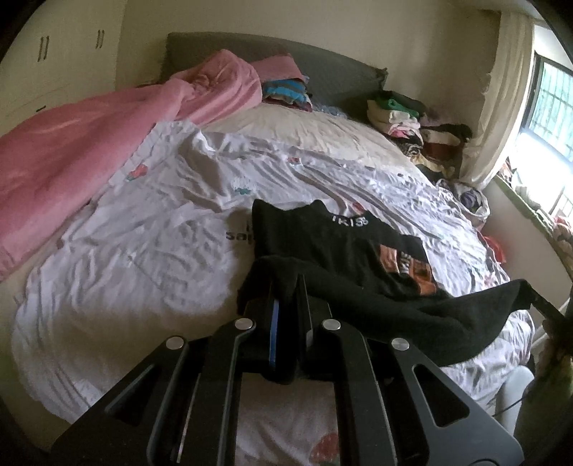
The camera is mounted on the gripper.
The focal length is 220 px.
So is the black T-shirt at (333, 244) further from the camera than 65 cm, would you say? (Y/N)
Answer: N
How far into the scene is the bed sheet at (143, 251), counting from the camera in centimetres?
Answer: 29
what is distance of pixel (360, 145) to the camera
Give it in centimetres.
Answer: 108
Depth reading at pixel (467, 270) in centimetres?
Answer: 44
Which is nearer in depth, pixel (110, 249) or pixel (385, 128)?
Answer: pixel (110, 249)
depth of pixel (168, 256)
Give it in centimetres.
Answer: 30
